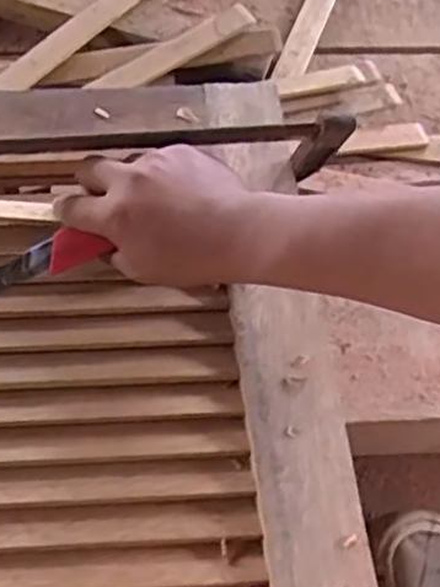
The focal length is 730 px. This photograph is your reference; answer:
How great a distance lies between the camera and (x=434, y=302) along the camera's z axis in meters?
0.422

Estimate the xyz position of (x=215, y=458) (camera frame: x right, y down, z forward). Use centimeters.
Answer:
(-0.4, 10.5, 47.2)

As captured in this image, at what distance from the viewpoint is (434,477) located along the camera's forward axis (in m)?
0.625

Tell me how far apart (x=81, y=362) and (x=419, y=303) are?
0.216 metres

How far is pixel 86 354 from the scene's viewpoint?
488 millimetres

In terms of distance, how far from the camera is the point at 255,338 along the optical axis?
496 millimetres

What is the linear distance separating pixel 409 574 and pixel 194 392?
21.1 cm

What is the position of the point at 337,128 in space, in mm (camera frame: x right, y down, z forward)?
(75, -108, 482)

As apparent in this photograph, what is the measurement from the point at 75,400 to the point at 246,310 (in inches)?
5.18

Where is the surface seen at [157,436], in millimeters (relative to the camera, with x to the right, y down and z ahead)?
(-41, 92, 472)

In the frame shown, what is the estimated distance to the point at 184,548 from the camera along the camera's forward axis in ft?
1.468

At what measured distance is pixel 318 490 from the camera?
1.515 feet

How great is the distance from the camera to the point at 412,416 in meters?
0.528

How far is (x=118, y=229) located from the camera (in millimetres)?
452

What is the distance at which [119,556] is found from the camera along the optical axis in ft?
1.436

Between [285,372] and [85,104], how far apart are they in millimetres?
259

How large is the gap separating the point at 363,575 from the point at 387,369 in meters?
0.153
